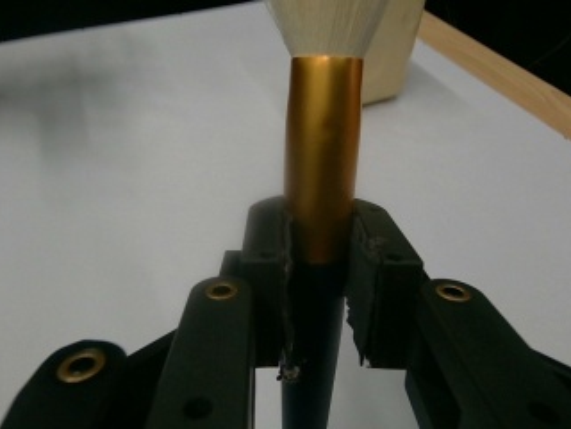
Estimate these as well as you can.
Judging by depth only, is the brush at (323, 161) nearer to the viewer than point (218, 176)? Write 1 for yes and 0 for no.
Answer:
1
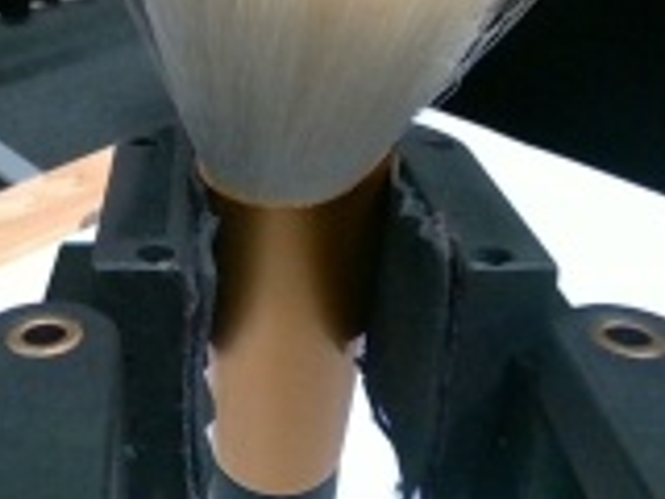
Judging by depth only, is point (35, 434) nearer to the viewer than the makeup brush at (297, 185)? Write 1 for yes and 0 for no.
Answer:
1
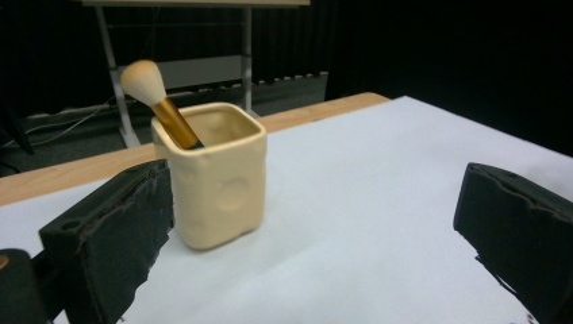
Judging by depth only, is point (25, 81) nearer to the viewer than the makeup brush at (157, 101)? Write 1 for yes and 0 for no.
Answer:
0
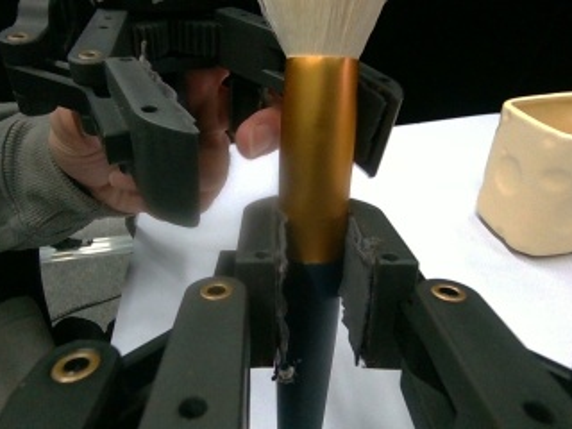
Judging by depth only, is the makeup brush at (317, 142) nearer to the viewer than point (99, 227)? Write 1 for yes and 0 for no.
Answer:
1
